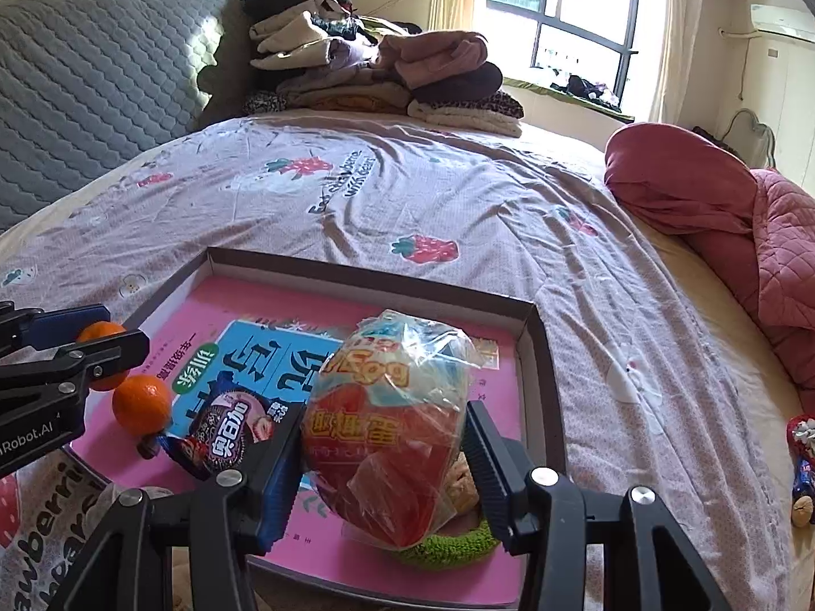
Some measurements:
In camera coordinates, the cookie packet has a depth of 15.8 centimetres.
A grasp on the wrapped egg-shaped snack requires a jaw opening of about 4.4 centimetres.
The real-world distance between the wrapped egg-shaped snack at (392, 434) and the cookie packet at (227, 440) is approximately 11.4 centimetres.
